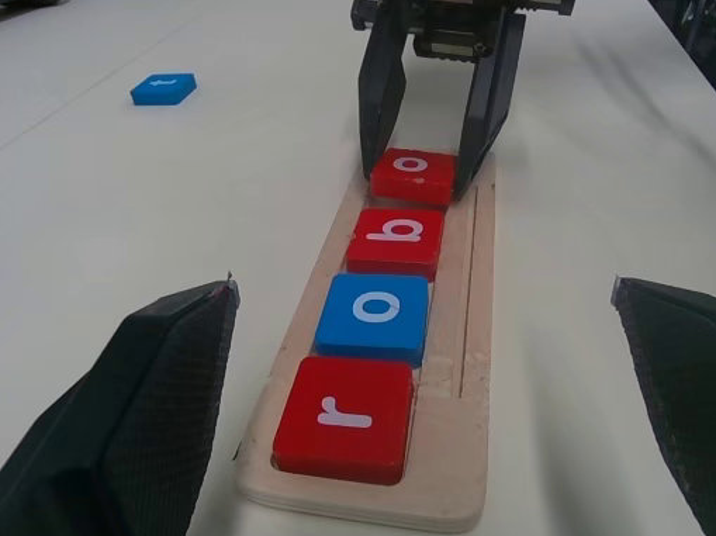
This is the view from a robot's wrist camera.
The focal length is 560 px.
(1) Tell me the distance from the viewpoint to point (276, 466).
Solution: 135 millimeters
(2) How far does the camera sit from the tray near (471, 317)?
Solution: 165 millimeters
(3) Point (438, 336) or point (206, 79): which one is nearer the camera?
Solution: point (438, 336)
(4) distance from camera to point (556, 298)?
Solution: 177 millimeters
(5) Which one is deeper in the image, point (31, 137) or point (289, 452)?
Solution: point (31, 137)
(6) Depth estimate for point (647, 253), please.
Solution: 189 millimeters
